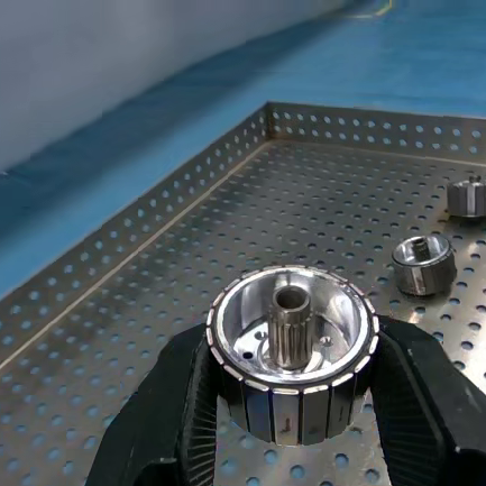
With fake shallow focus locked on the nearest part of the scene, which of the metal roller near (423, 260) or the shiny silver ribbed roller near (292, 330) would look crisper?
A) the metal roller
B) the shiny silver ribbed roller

B

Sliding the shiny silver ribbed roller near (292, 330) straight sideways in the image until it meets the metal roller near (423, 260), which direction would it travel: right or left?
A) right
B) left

A

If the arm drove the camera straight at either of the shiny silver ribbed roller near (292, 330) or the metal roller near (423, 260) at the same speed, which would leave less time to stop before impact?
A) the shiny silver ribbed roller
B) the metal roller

A

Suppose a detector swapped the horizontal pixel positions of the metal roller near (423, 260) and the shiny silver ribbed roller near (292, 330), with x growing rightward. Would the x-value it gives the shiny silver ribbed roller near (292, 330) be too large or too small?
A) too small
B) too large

B

